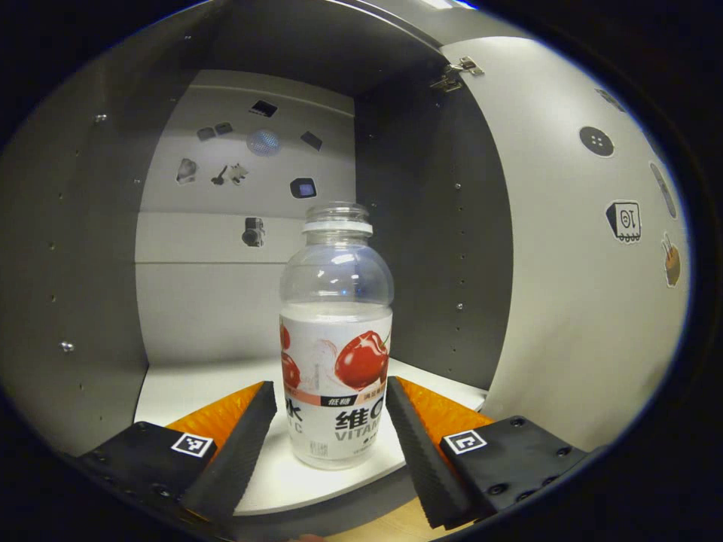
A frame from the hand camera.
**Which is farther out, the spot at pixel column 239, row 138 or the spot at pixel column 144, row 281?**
The spot at pixel column 239, row 138.

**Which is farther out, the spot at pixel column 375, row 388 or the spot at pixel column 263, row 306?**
The spot at pixel column 263, row 306.

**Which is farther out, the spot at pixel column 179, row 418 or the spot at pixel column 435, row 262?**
The spot at pixel column 435, row 262.

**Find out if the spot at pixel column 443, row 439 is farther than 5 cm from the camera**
Yes.

